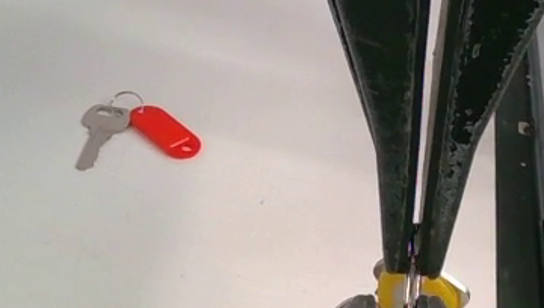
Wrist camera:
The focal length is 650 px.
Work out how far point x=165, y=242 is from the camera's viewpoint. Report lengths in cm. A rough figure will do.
Around 35 cm.
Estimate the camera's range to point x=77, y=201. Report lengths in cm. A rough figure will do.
Around 36 cm.
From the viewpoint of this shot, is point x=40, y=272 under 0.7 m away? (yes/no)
Yes.
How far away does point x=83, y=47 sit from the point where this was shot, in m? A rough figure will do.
Around 0.46 m.
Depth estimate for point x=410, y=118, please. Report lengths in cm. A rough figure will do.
Around 12 cm.
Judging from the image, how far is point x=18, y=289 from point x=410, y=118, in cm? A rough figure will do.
Around 25 cm.
